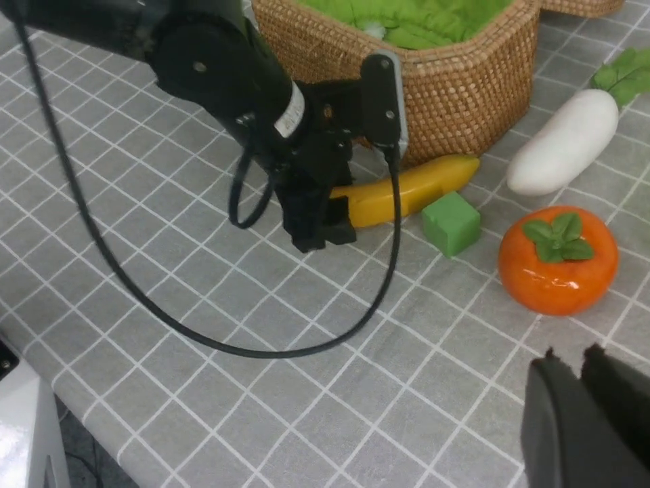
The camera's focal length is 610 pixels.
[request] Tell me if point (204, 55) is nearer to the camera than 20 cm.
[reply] No.
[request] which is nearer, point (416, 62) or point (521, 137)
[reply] Point (416, 62).
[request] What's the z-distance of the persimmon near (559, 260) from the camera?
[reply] 44.3 cm.
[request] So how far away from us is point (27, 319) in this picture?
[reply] 57.5 cm.
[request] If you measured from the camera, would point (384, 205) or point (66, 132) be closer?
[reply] Point (384, 205).
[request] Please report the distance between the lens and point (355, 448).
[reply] 44.2 cm.
